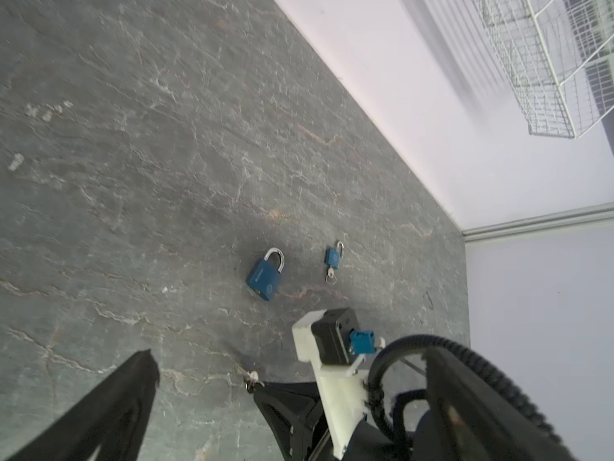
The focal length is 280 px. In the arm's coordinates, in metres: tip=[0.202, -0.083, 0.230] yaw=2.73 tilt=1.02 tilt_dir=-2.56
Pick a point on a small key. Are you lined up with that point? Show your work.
Small key: pixel (331, 275)
Going straight down, the gripper lands at: (118, 334)
Error right in the picture ~ 0.287 m
Error up in the picture ~ 0.067 m
Picture right, in the arm's axes = (cos(yaw), sin(yaw)) = (cos(2.73), sin(2.73)) = (-0.916, 0.400)
Picture up, in the arm's axes = (-sin(yaw), cos(yaw)) = (-0.400, -0.916)
Move = error right * picture right + error up * picture up = 0.287 * (-0.916, 0.400) + 0.067 * (-0.400, -0.916) = (-0.290, 0.053) m
Goal = tip + move = (0.202, -0.083) + (-0.290, 0.053) = (-0.088, -0.030) m
Distance to move = sqrt((-0.290)**2 + 0.053**2) = 0.295 m
Lined up (within 0.02 m)? 0.295 >= 0.02, so no
